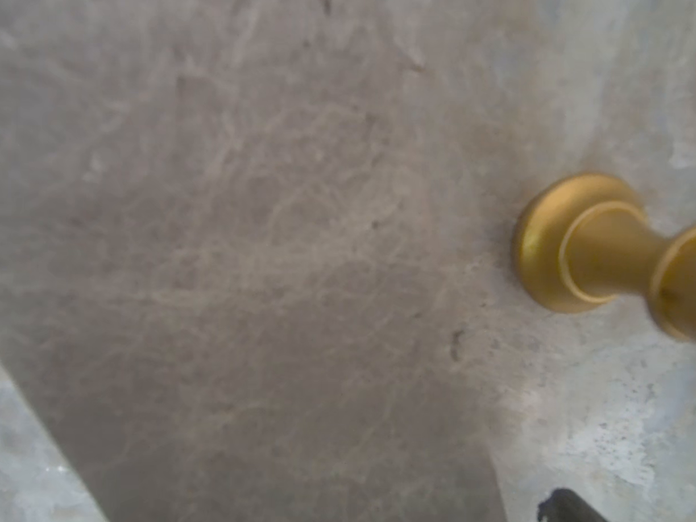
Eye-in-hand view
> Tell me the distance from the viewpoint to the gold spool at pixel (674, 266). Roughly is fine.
roughly 55 mm
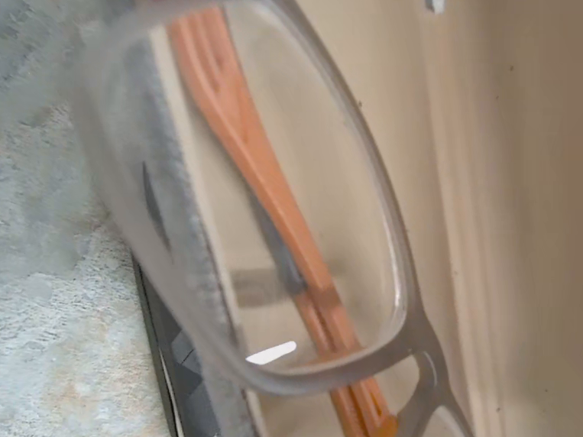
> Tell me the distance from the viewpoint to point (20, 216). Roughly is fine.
roughly 256 mm
